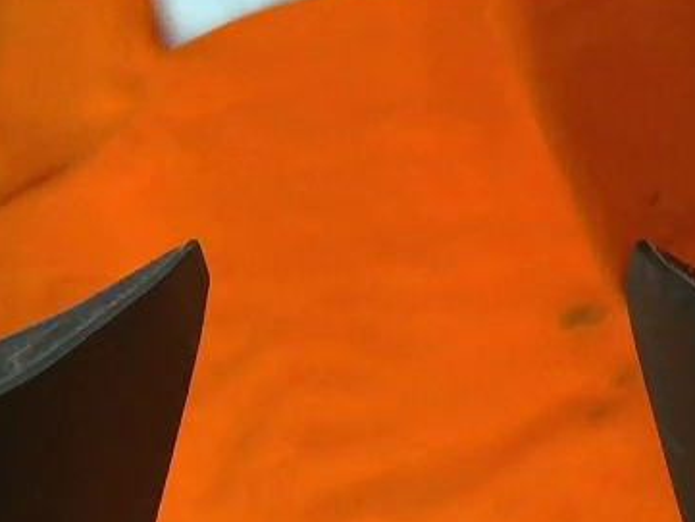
Along the line the hand is pointing, how far ahead of the fingertips does the orange cloth seen at (416, 438) lie? Give it in mm. Answer in a sentence.
The forward distance from the fingertips along the approach axis to the orange cloth seen at (416, 438) is 20 millimetres.
